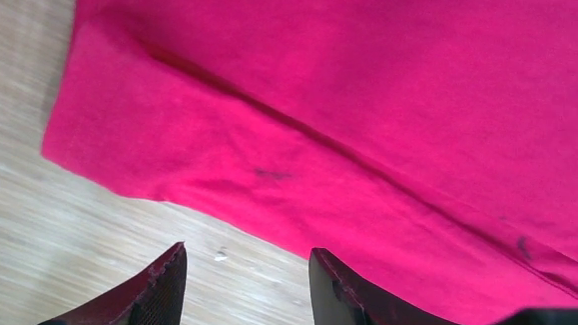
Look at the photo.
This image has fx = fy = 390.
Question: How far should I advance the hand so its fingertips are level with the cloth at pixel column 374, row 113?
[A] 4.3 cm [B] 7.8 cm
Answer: B

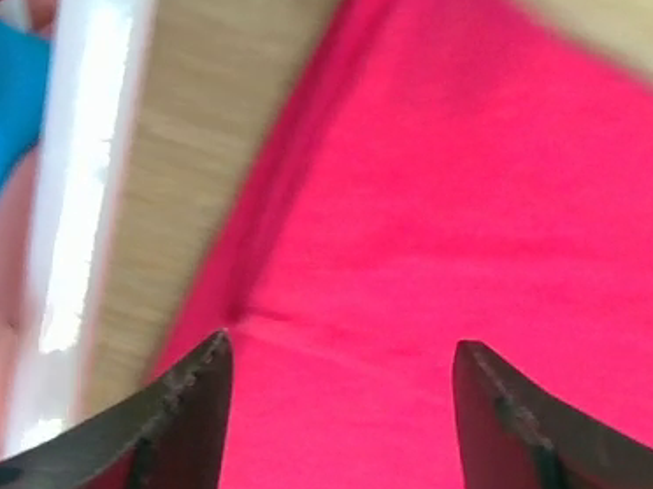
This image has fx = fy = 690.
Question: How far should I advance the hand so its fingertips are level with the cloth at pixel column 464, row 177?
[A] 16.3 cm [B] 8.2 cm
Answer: B

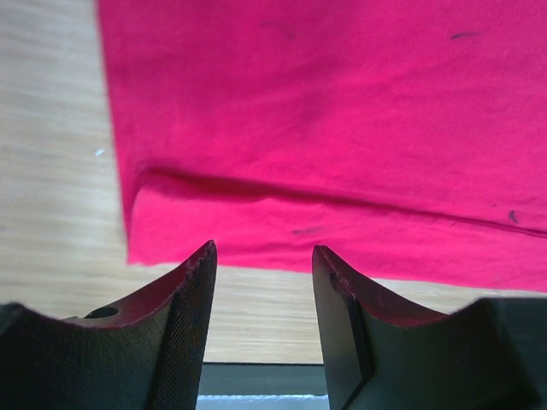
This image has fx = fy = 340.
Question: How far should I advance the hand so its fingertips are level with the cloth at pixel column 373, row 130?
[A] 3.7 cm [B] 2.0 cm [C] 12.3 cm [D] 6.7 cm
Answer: D

